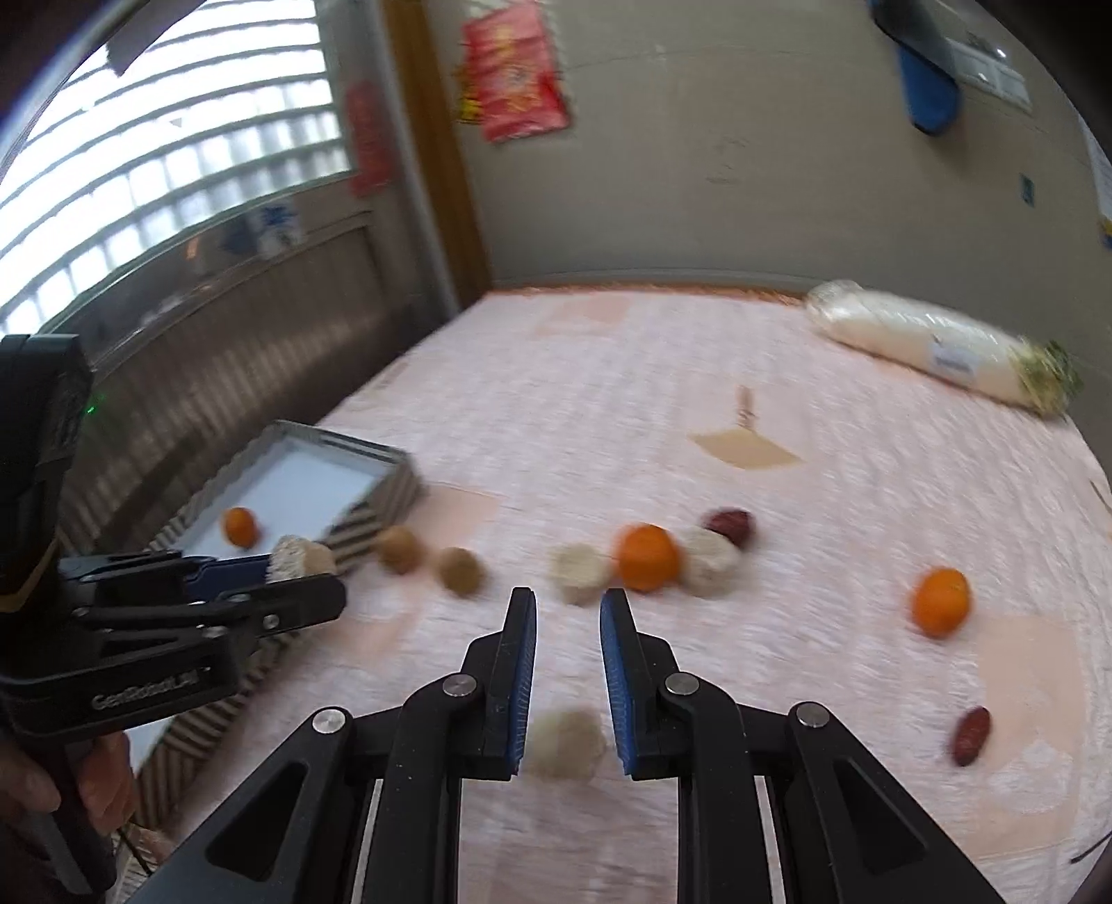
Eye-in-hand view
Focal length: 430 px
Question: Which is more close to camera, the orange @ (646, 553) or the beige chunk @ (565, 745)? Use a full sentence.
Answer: Of the orange @ (646, 553) and the beige chunk @ (565, 745), the lower depth value goes to the beige chunk.

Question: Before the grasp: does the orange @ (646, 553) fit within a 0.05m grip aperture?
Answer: yes

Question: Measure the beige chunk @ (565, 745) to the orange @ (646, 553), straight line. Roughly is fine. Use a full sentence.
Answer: The distance from the beige chunk @ (565, 745) to the orange @ (646, 553) is 9cm.

